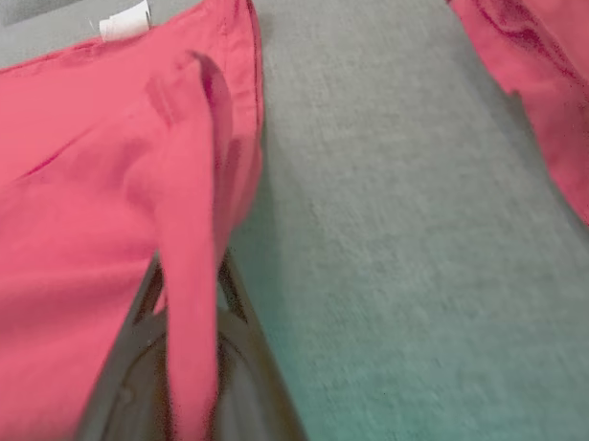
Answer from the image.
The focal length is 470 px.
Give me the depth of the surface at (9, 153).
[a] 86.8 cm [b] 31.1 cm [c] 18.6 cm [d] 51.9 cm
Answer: c
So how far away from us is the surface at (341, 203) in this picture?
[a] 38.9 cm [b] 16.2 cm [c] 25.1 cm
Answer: b
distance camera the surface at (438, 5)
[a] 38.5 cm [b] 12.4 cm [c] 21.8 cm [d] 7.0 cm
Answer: c
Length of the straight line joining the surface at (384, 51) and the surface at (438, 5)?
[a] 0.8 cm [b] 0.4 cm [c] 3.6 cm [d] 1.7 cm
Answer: c
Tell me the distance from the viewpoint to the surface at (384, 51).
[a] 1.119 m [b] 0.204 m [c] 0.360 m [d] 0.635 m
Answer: b
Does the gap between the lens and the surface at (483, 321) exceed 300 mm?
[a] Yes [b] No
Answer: b
